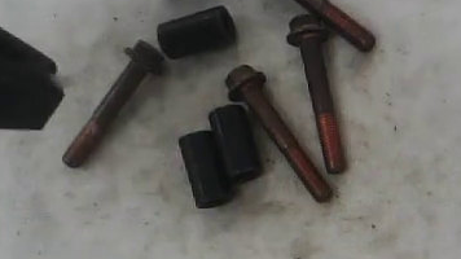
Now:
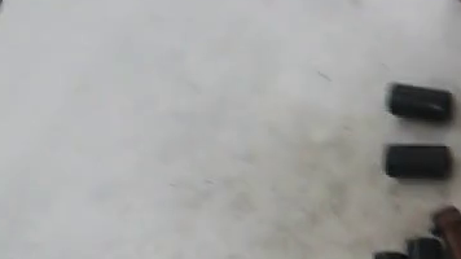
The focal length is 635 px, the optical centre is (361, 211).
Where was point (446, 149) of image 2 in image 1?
[221, 9]
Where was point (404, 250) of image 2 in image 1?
[208, 126]
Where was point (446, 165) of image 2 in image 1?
[226, 26]
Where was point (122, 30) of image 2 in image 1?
out of view
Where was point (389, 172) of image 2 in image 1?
[171, 53]
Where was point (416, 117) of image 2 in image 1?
out of view
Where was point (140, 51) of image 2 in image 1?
out of view
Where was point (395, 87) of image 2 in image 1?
out of view
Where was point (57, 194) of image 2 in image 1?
out of view
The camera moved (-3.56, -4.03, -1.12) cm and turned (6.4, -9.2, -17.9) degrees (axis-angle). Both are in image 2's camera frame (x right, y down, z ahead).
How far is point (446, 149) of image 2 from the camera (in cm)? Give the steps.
Same point in image 1: (221, 9)
Lens distortion: small
With the camera's turn undone = (221, 9) rotated by (-6.4, 9.2, 17.9) degrees = (381, 70)
Parallax in y = 70 - 149 = -79 px
Pixels from centre = 70 - 211 = -141 px
Depth = (focal length * move down - pixels from centre * move ahead) / parallax = (635 * (-4.03) - (-141) * (-1.12)) / (-79) = (-2559.05 - 157.92) / (-79) = -2716.97 / (-79) = 34.4 cm
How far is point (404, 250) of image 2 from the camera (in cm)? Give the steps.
Same point in image 1: (208, 126)
Lens distortion: small
With the camera's turn undone = (208, 126) rotated by (-6.4, 9.2, 17.9) degrees = (334, 172)
Parallax in y = 172 - 250 = -78 px
Pixels from centre = 172 - 211 = -39 px
Depth = (focal length * move down - pixels from centre * move ahead) / parallax = (635 * (-4.03) - (-39) * (-1.12)) / (-78) = (-2559.05 - 43.68) / (-78) = -2602.73 / (-78) = 33.4 cm
